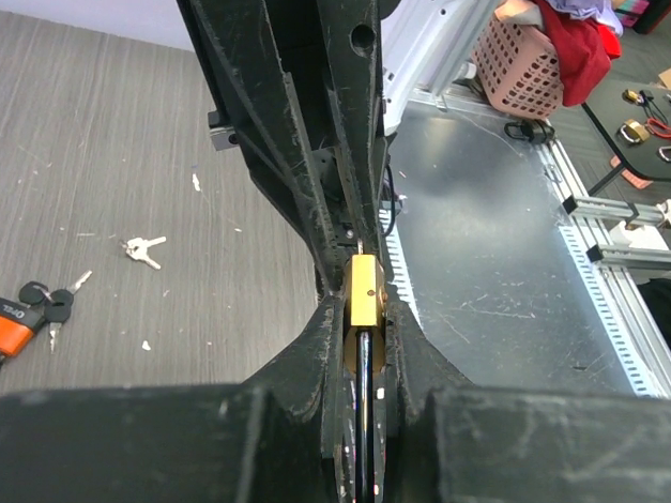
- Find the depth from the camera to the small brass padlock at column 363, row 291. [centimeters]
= 13.0
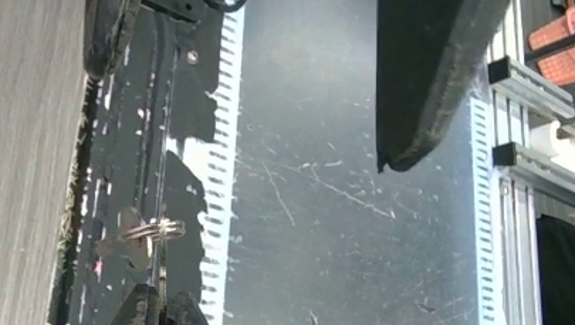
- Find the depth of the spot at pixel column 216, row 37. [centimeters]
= 54.0
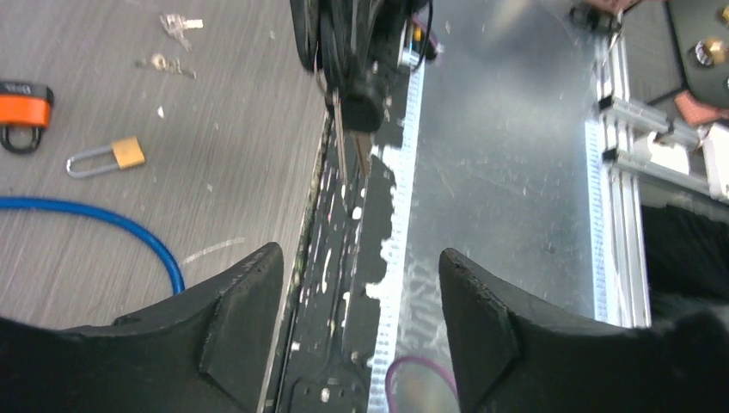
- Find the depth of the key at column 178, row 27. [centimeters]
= 46.7
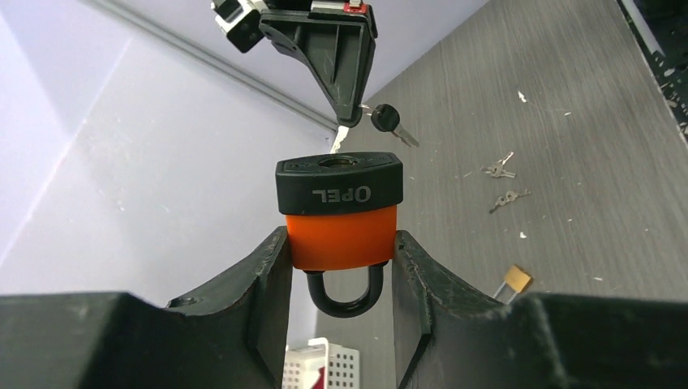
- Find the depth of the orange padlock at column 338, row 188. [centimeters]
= 12.0
